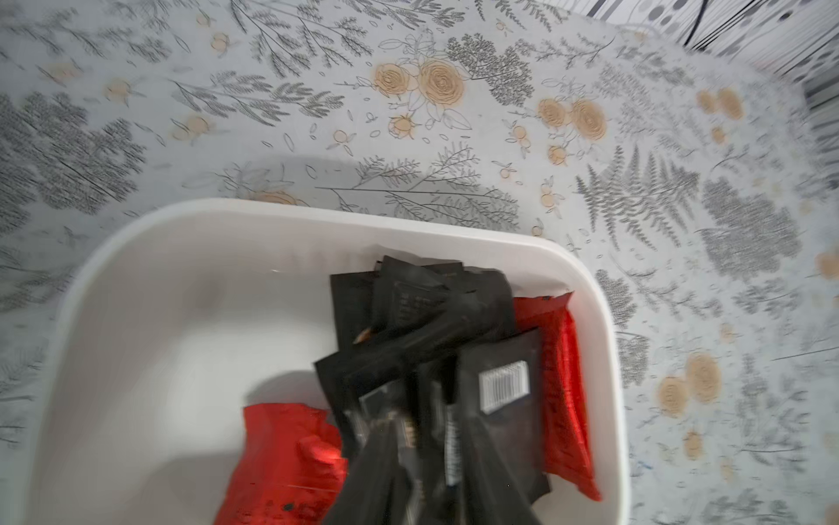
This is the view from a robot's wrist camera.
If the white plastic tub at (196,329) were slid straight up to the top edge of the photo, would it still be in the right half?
no
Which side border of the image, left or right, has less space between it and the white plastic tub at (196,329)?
left
